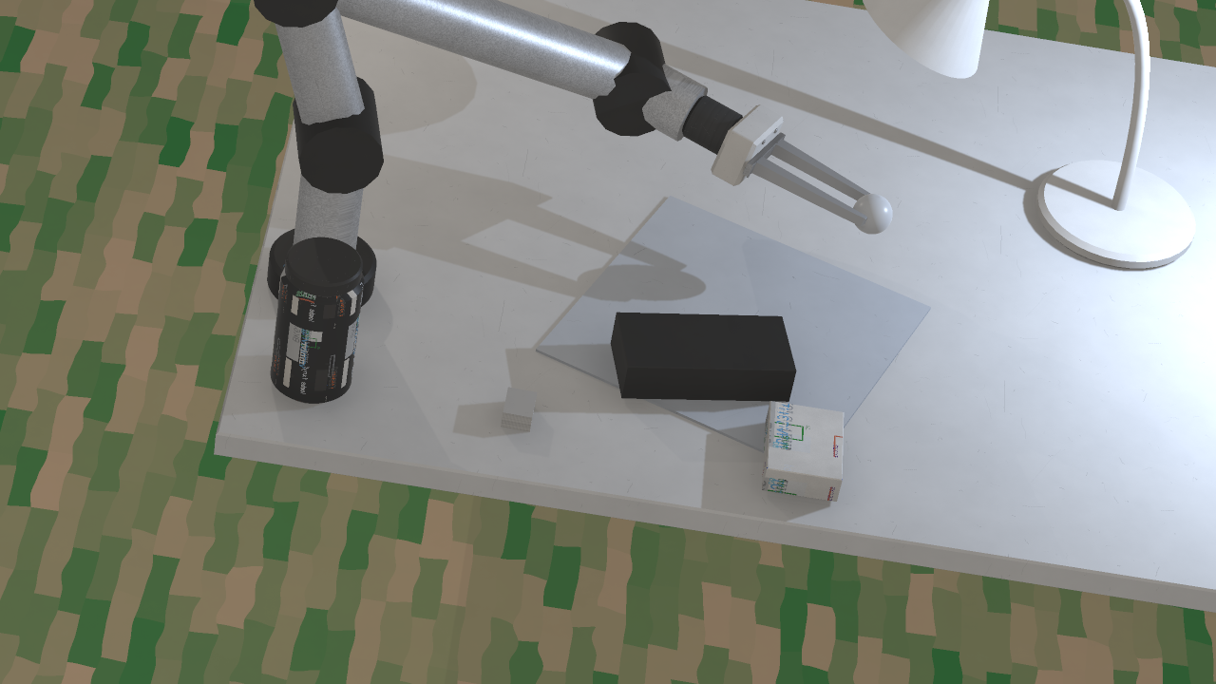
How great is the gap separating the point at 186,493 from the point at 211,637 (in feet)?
0.733

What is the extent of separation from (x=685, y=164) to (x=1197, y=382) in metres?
0.542

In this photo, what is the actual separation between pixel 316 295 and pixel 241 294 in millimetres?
1160

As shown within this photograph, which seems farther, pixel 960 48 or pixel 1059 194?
pixel 1059 194

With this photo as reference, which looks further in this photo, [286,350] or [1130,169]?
[1130,169]

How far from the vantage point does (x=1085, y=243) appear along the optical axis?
332.1cm

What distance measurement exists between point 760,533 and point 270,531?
3.062ft

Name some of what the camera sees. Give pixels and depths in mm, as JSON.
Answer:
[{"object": "jar", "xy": [317, 320], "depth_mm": 2939}, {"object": "box", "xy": [702, 357], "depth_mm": 3069}]

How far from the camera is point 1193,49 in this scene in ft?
15.627

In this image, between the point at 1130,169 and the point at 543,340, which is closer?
the point at 543,340

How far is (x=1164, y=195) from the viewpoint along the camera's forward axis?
3.398m

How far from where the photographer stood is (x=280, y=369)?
2.991 m

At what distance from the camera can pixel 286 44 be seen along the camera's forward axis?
9.600 ft

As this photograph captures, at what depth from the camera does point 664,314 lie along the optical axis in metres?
3.107

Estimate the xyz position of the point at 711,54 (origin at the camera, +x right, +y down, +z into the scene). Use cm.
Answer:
(10.6, -29.5, 350.1)

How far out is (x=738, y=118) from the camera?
10.433 ft

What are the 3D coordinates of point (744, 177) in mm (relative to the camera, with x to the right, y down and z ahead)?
(127, -153, 3171)

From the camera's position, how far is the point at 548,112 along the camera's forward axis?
3.385 meters
